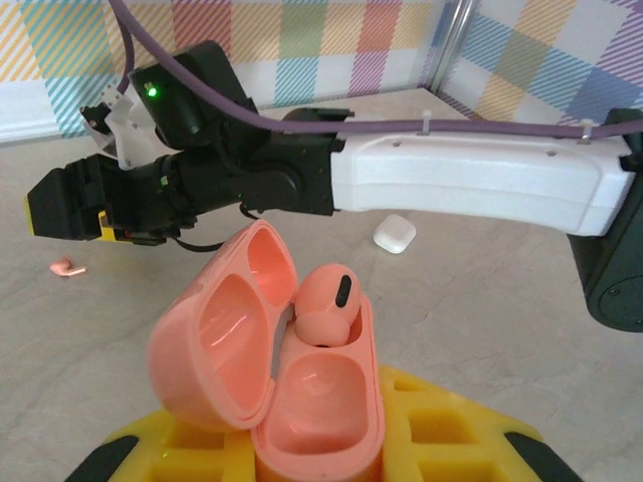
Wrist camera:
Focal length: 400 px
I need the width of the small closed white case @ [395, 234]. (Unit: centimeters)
About 4.5 cm.

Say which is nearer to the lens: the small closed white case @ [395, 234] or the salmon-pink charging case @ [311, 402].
The salmon-pink charging case.

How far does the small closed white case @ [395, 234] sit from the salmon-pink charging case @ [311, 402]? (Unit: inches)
About 17.3 in.

